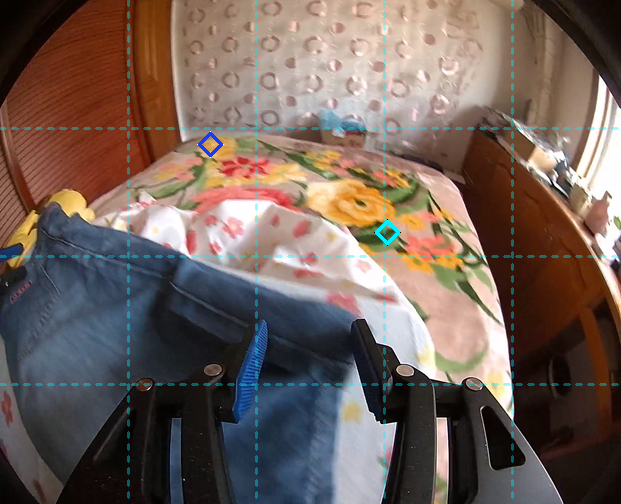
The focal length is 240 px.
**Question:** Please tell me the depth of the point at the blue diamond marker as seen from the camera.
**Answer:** 99.5 centimetres or so.

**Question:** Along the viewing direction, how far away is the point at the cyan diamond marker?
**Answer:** Depth: 70.0 centimetres.

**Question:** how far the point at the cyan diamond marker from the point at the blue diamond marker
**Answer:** ~91.9 centimetres

